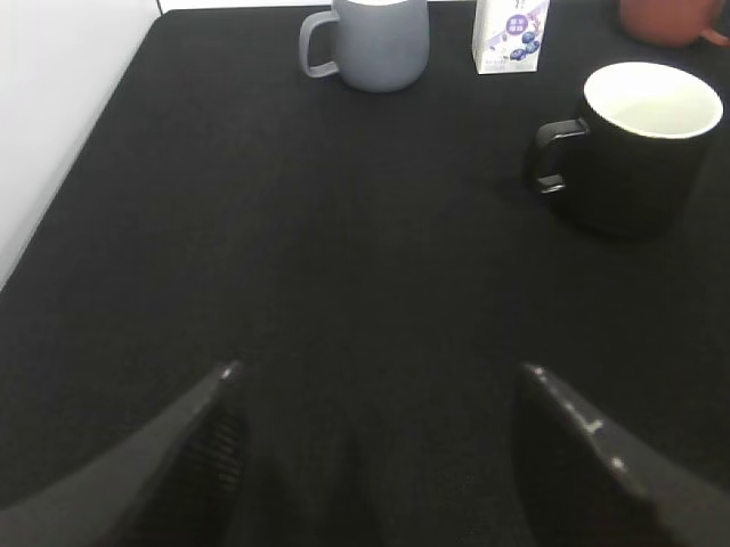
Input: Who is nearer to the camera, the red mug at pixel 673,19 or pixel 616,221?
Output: Pixel 616,221.
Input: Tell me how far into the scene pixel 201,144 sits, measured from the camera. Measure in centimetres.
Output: 47.1 centimetres.
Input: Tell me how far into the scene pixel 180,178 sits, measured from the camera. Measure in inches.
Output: 17.4 inches.
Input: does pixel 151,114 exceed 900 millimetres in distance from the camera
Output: No.
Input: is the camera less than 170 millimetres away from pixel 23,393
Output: No.
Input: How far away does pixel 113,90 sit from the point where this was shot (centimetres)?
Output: 55.9 centimetres.
